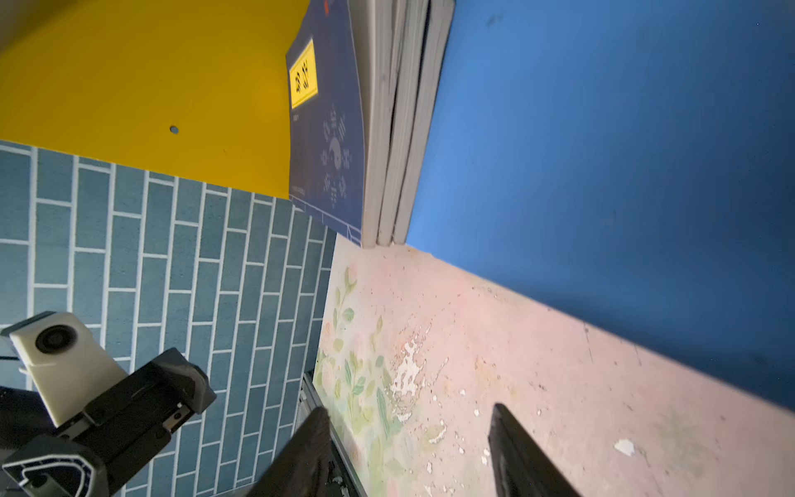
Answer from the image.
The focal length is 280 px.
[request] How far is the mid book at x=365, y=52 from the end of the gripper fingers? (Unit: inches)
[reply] 6 inches
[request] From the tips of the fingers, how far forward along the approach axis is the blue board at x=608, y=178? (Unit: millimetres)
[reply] 29 millimetres
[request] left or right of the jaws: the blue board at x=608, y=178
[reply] Right
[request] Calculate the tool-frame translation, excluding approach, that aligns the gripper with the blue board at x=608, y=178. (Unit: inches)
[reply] Right 3 inches, up 3 inches
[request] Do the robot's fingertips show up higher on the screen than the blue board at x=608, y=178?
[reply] No
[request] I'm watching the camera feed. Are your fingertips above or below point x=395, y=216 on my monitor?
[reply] Below
